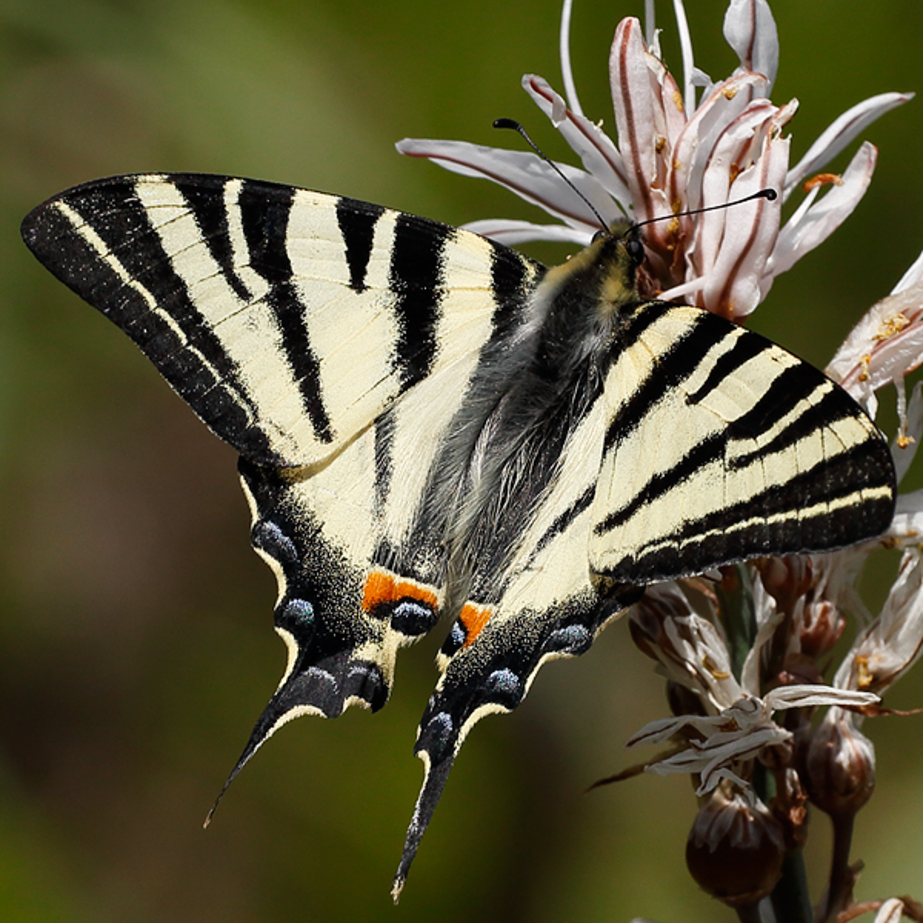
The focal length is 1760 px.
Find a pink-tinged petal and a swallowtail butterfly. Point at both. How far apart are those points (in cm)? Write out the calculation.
Pink-tinged petal: pixel (522, 177), depth ≈ 13.0 cm
Swallowtail butterfly: pixel (460, 433), depth ≈ 13.3 cm
Gap in the image plane ≈ 1.9 cm
Depth gap = 13.3 - 13.0 = 0.3 cm
Total distance = √(gap in the image plane² + depth gap²) = √(1.9² + 0.3²) = 1.9 cm
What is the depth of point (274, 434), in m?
0.127
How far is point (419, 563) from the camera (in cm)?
12.8
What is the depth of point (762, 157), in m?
0.120
